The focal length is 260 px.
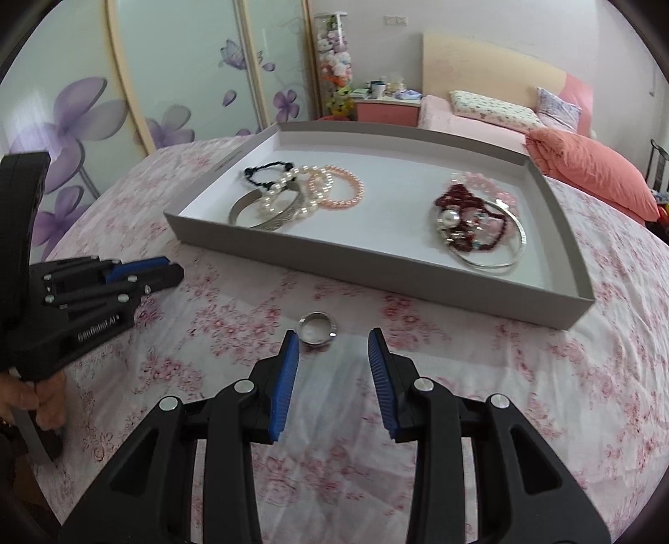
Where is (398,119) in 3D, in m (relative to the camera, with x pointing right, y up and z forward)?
(0.451, 1.070, 1.552)

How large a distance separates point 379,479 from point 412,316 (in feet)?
0.300

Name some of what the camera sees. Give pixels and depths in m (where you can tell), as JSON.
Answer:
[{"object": "silver ring", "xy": [317, 327]}, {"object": "black cord bracelet", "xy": [268, 174]}, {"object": "thin silver hoop", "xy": [498, 260]}, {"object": "pink bead bracelet", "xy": [341, 188]}, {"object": "wide silver bangle", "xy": [264, 216]}, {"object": "shallow grey tray", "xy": [376, 268], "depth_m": 0.139}]

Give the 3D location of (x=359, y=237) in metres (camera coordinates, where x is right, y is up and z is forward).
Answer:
(0.019, 0.025, 0.187)

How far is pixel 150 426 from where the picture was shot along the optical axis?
5.1 cm

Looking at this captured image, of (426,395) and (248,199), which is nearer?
(426,395)

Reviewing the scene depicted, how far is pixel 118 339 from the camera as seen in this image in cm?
14.4

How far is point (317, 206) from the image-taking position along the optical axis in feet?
0.706

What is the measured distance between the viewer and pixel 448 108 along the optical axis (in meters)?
1.337

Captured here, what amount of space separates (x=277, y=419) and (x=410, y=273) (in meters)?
0.096

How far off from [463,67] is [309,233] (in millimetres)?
2048

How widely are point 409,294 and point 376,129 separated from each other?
8.59 inches

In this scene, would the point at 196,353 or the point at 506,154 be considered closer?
the point at 196,353

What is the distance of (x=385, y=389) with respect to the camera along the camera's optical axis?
0.085 meters

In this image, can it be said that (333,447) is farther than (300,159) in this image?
No

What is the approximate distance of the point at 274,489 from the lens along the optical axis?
0.087 m

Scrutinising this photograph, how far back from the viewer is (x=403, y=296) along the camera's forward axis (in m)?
0.152

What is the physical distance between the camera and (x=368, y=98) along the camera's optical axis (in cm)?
153.2
